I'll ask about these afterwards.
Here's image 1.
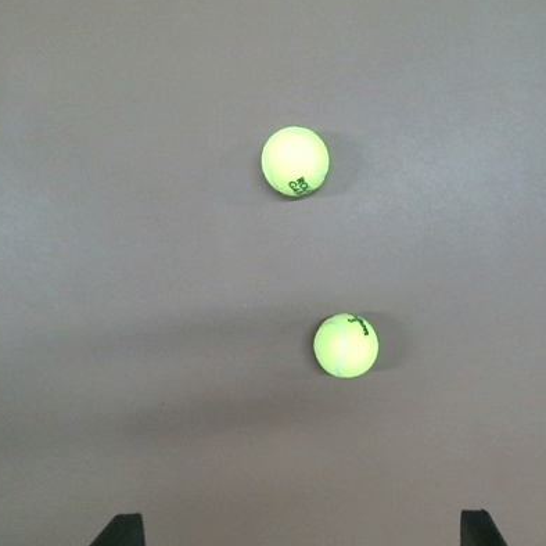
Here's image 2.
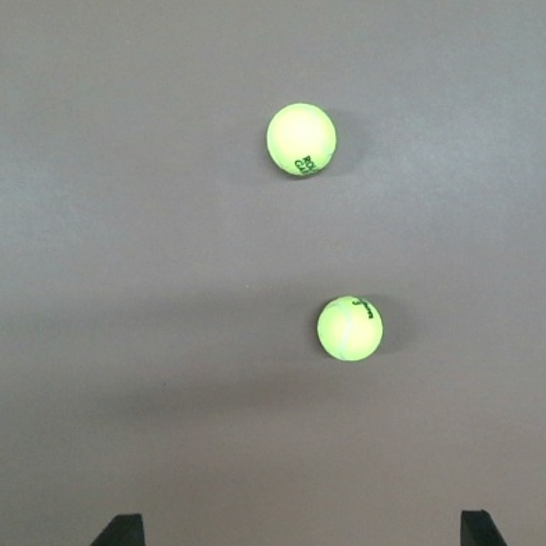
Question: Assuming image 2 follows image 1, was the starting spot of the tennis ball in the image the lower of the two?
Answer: yes

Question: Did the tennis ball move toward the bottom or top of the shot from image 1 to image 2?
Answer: top

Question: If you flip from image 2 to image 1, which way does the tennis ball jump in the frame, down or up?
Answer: down

